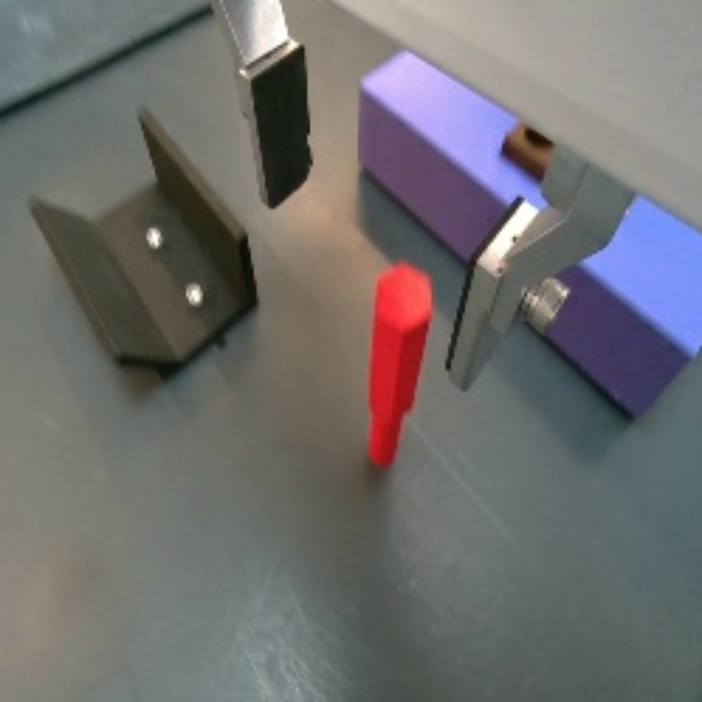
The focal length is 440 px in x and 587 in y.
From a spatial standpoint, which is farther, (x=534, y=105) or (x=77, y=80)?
(x=77, y=80)

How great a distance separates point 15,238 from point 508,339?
1.131ft

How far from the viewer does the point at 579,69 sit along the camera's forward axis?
6.3cm

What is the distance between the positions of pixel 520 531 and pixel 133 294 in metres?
0.249

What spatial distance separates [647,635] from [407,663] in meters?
0.114

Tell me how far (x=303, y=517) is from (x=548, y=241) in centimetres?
16.7

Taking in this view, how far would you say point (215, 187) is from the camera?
13.10 inches

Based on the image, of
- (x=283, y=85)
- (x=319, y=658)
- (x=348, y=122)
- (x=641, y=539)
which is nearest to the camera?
(x=283, y=85)

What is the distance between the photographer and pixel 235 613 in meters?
0.207

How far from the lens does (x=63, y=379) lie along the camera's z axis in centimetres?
25.9

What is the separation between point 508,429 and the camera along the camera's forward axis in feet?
0.823

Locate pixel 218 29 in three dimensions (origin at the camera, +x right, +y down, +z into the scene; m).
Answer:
(-0.131, -0.239, 0.431)

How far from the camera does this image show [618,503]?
0.234 metres

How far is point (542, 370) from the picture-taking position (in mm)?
268

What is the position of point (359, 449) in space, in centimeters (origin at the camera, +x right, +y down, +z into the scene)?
(0.5, 4.1, 24.4)

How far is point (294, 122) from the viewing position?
15.8 centimetres

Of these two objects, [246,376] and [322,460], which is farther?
[246,376]

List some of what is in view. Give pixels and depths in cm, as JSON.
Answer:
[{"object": "purple slab", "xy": [458, 176], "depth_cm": 27.1}]
